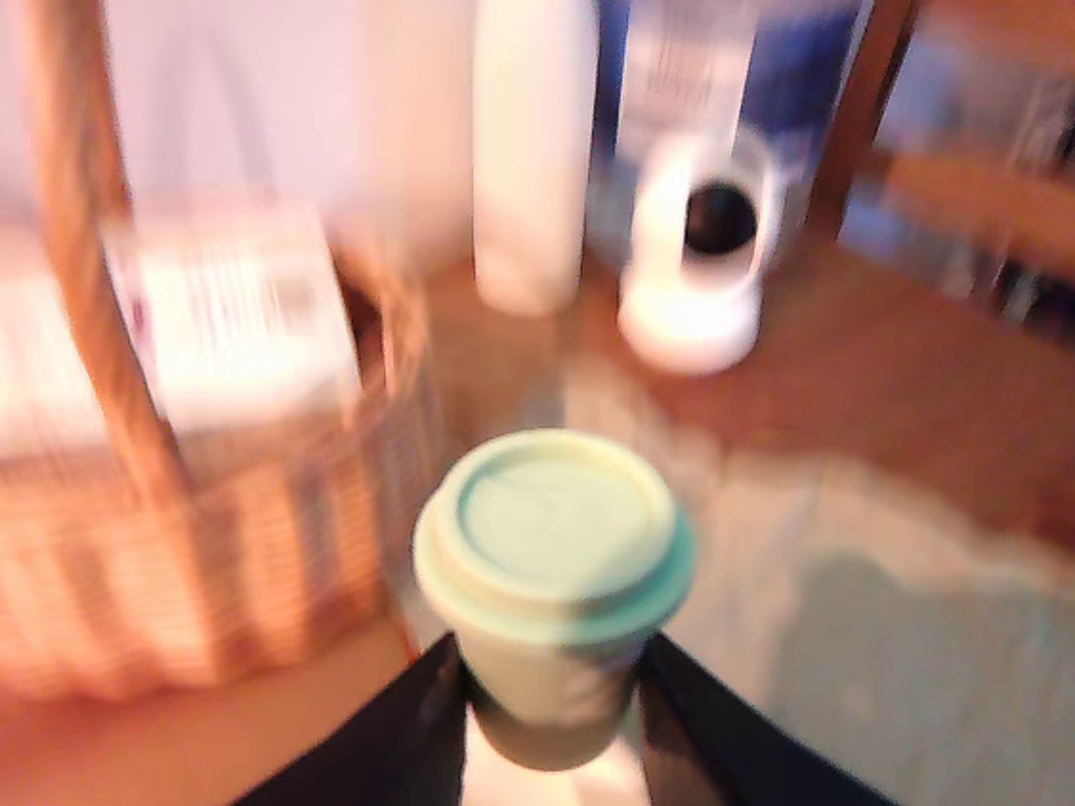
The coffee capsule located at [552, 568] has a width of 3.2 cm.
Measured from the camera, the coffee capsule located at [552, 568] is 10.1 cm away.
